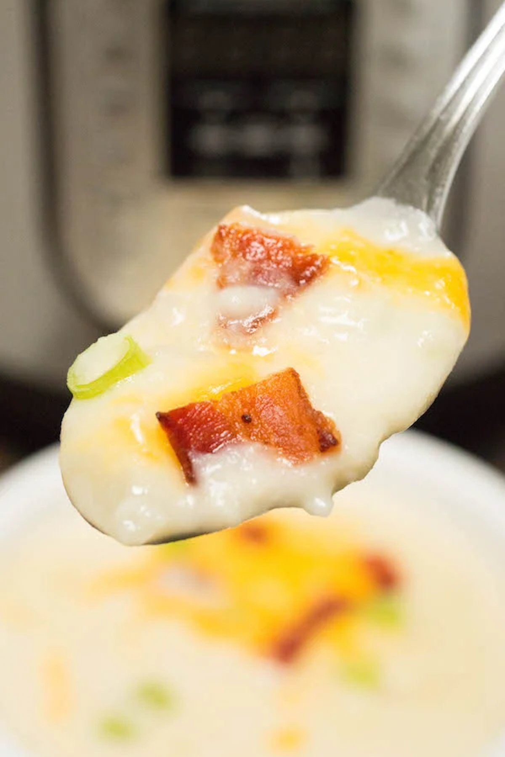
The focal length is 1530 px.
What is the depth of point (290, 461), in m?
0.20
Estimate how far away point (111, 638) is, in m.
0.31
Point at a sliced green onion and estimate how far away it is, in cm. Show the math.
Position in the image: (104, 365)
Edges: (68, 387), (138, 345)
Size in pixels = √((138 − 68)² + (387 − 345)²) = 82 px
Actual size ≈ 1.1 cm
Distance from the camera = focal length × actual size ÷ size in pixels = 1530 × 1.1 ÷ 82 = 20.5 cm
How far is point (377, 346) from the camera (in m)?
0.22
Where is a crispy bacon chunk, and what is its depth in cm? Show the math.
Position in the image: (253, 422)
Edges: (163, 430), (330, 419)
Size in pixels = √((330 − 163)² + (430 − 419)²) = 167 px
Actual size ≈ 2.2 cm
Distance from the camera = focal length × actual size ÷ size in pixels = 1530 × 2.2 ÷ 167 = 20.2 cm
